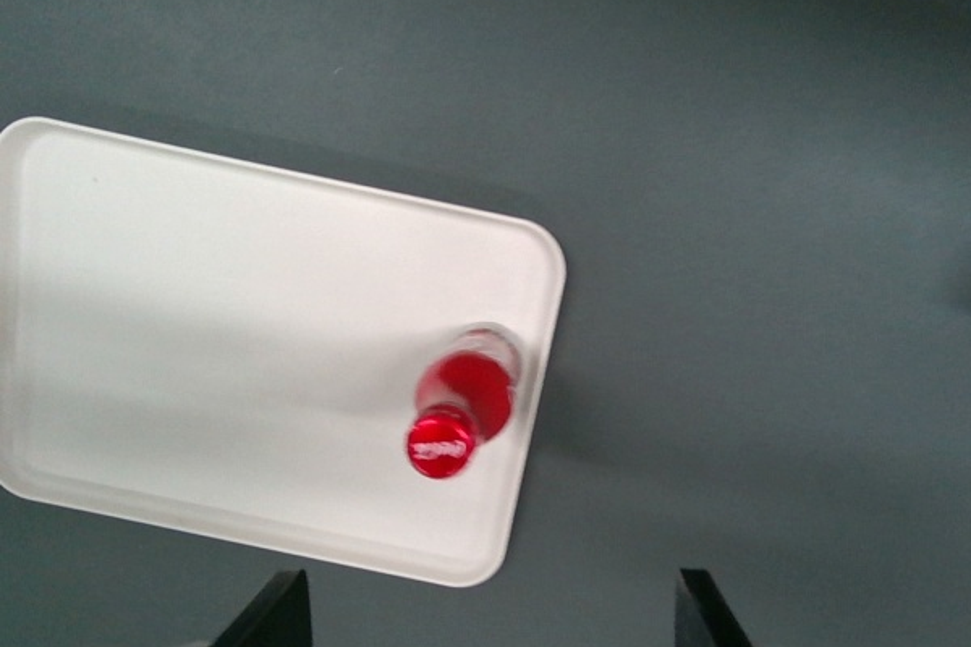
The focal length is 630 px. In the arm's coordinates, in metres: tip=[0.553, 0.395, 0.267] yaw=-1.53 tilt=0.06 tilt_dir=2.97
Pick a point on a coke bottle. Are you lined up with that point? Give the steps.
Coke bottle: pixel (460, 405)
Where the gripper would land: (512, 409)
Gap right in the image ≈ -0.020 m
Gap up in the image ≈ 0.016 m
Image right, in the arm's axes = (cos(yaw), sin(yaw)) = (cos(-1.53), sin(-1.53)) = (0.041, -0.999)
Image up, in the arm's axes = (-sin(yaw), cos(yaw)) = (0.999, 0.041)
Move = gap right * image right + gap up * image up = -0.020 * (0.041, -0.999) + 0.016 * (0.999, 0.041) = (0.015, 0.021) m
Target = tip + move = (0.553, 0.395) + (0.015, 0.021) = (0.568, 0.416) m
Length of the move = sqrt(0.015^2 + 0.021^2) = 0.026 m
Lined up (within 0.02 m)? 0.026 >= 0.02, so no
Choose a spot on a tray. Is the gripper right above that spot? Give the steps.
Tray: pixel (212, 303)
Where the gripper would land: (512, 409)
Gap right in the image ≈ -0.210 m
Gap up in the image ≈ 0.050 m
Image right, in the arm's axes = (cos(yaw), sin(yaw)) = (cos(-1.53), sin(-1.53)) = (0.041, -0.999)
Image up, in the arm's axes = (-sin(yaw), cos(yaw)) = (0.999, 0.041)
Move = gap right * image right + gap up * image up = -0.210 * (0.041, -0.999) + 0.050 * (0.999, 0.041) = (0.041, 0.212) m
Target = tip + move = (0.553, 0.395) + (0.041, 0.212) = (0.594, 0.607) m
Length of the move = sqrt(0.041^2 + 0.212^2) = 0.216 m
Lined up (within 0.02 m)? 0.216 >= 0.02, so no
